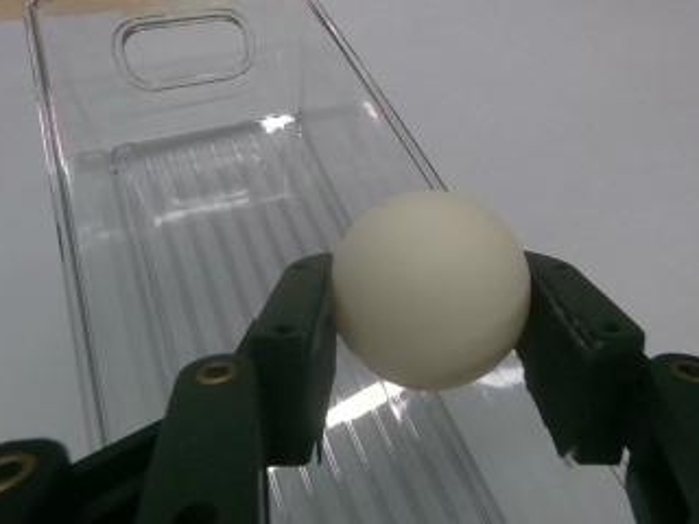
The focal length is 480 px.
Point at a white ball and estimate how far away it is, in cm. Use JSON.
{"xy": [429, 267], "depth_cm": 6.8}
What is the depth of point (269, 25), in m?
0.21
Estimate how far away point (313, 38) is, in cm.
19.0
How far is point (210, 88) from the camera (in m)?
0.22
